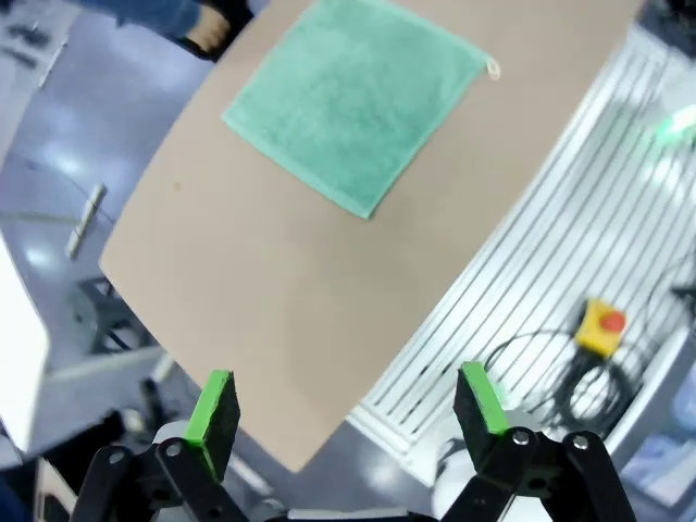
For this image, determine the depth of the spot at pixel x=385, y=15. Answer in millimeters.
Around 586 millimeters.
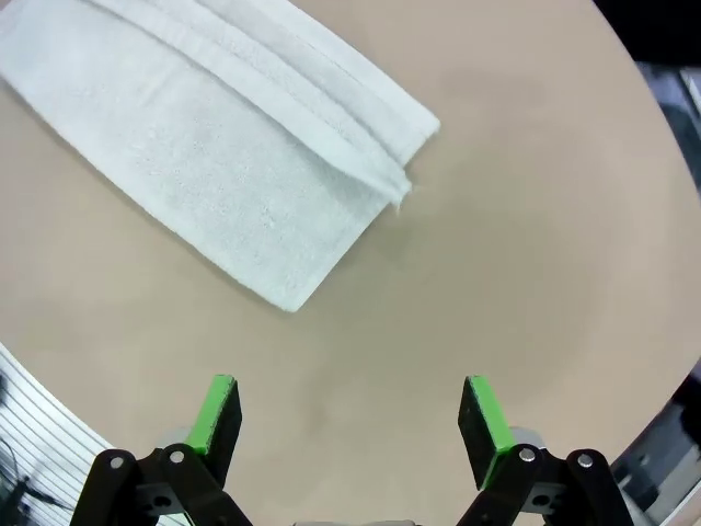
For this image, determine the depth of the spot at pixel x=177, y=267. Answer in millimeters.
Around 265 millimeters.
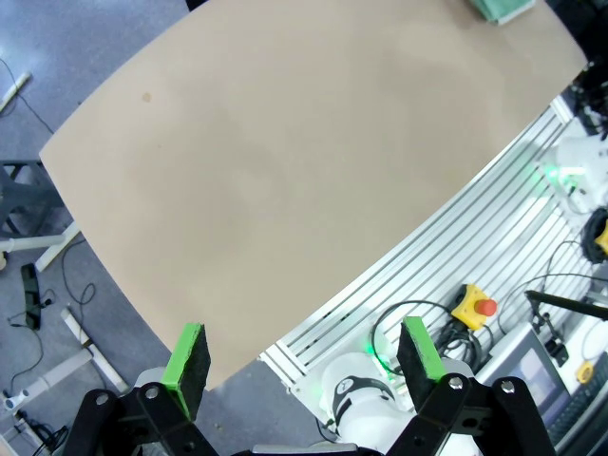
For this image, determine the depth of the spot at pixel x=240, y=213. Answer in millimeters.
Around 576 millimeters.
